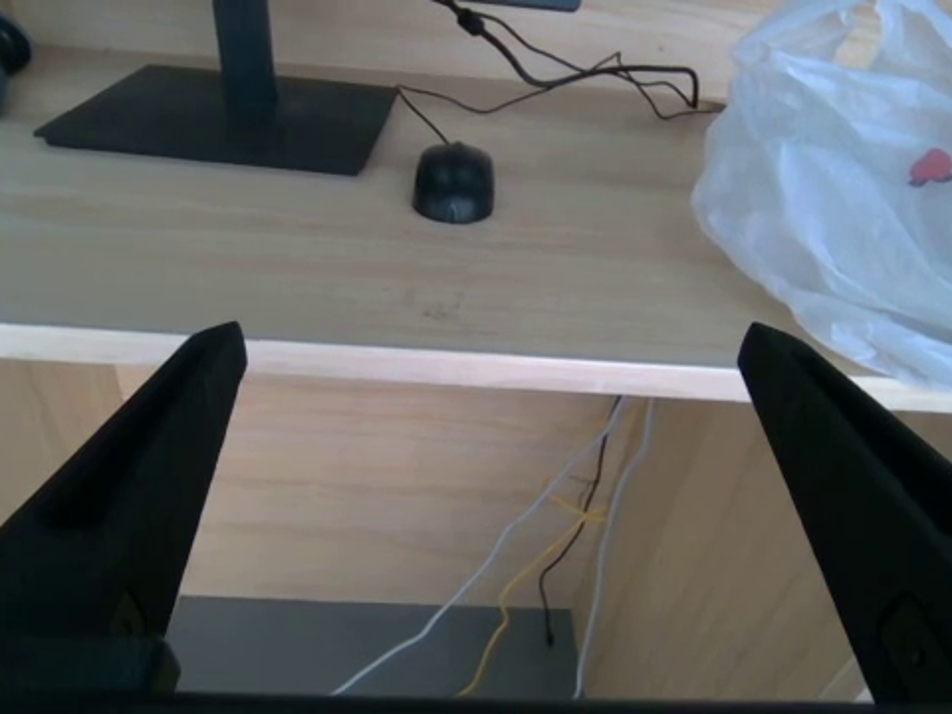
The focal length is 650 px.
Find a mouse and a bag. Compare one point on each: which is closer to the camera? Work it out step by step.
Mouse: pixel (453, 199), depth ≈ 38.4 cm
Bag: pixel (889, 199), depth ≈ 27.4 cm
Compare the depths: 27.4 < 38.4
Closer: bag
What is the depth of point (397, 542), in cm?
107.8
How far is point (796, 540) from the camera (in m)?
0.539
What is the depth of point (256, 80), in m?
0.493
